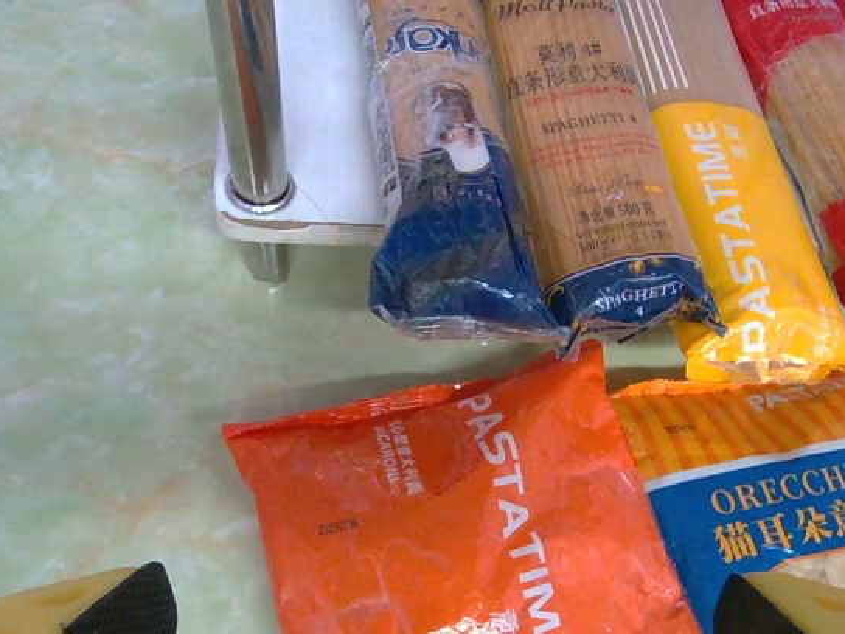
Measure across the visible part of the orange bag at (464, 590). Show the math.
Actual span: about 17.2 cm
Opposite edges: (280, 630), (663, 547)
Apparent span = sqrt((663 - 280)^2 + (630 - 547)^2) = 392 px
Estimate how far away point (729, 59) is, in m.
0.346
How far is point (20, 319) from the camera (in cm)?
29.8
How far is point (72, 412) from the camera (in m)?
0.284
